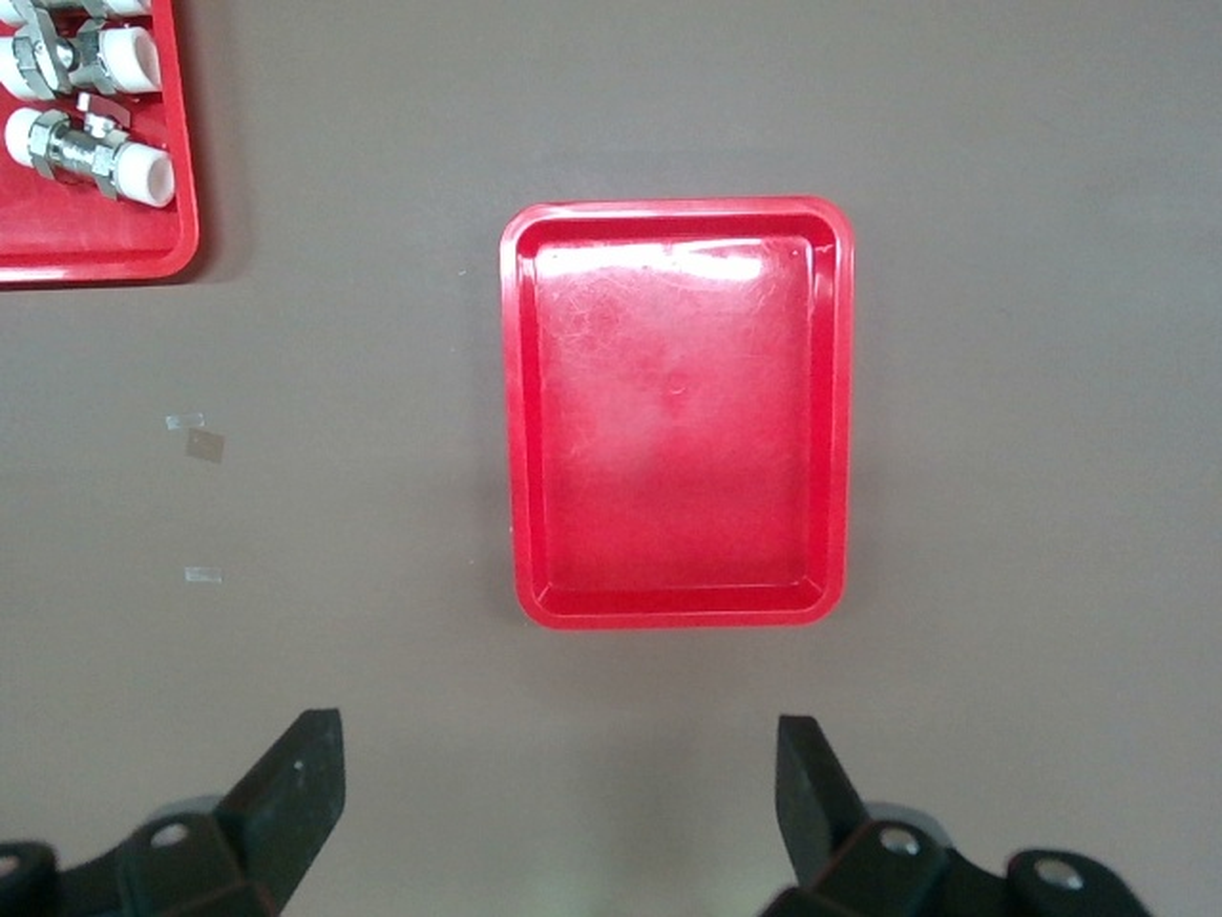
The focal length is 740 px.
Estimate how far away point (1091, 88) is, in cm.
54.9
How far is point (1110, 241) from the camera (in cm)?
56.9
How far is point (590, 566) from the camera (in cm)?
61.8
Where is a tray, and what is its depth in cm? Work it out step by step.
Location: (680, 329)
Edges: (675, 202), (685, 626)
Span in the image = sqrt((685 - 675)**2 + (626 - 202)**2) = 424 px
Real span ~ 32.6 cm
Distance from the camera = focal length * real span / span in the image = 740 * 32.6 / 424 = 56.9 cm
